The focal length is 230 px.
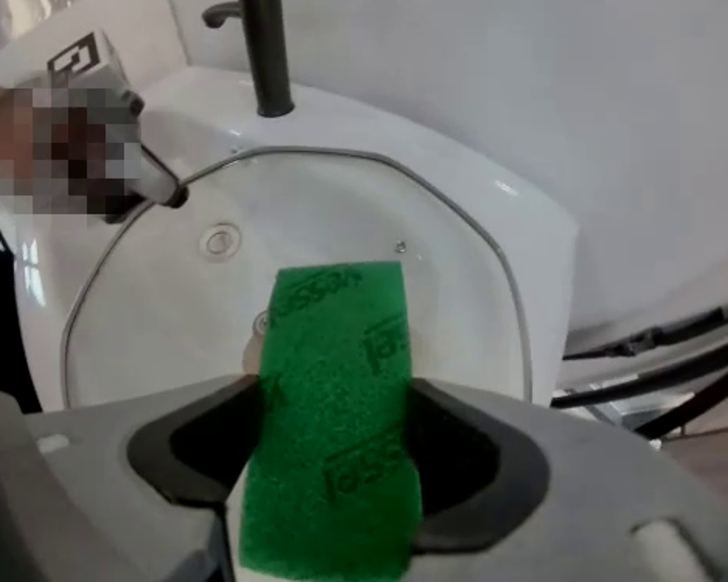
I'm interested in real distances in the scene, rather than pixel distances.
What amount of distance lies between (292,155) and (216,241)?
6.61 inches

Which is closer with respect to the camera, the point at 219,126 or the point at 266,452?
the point at 266,452

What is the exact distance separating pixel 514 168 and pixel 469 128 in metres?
0.06

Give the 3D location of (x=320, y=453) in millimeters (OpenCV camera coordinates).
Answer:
(-15, 62, 81)

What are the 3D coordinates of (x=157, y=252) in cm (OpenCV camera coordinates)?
(-29.1, -4.8, 25.5)

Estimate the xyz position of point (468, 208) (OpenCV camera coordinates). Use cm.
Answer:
(8.6, -6.5, 17.8)

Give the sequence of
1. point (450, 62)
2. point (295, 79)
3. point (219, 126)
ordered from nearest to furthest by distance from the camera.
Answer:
point (450, 62) < point (219, 126) < point (295, 79)

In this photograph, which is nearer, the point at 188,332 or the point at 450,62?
the point at 450,62

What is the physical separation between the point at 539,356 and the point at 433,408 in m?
0.11

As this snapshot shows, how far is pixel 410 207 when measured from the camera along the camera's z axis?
0.18 meters

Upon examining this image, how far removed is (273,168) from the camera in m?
0.21

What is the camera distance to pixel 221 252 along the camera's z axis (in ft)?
0.89

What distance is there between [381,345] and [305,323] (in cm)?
3.5

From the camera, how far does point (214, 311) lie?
0.24 metres

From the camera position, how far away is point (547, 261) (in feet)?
0.55

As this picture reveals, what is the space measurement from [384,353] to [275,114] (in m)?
0.27

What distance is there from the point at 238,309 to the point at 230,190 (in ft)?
0.57

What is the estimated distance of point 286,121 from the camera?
0.21 meters

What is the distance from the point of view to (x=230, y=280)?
260 mm

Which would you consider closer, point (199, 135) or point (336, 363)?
point (336, 363)

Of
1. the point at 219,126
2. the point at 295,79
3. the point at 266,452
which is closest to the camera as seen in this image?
the point at 266,452

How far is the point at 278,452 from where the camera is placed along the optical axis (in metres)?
0.08

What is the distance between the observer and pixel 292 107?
0.699ft
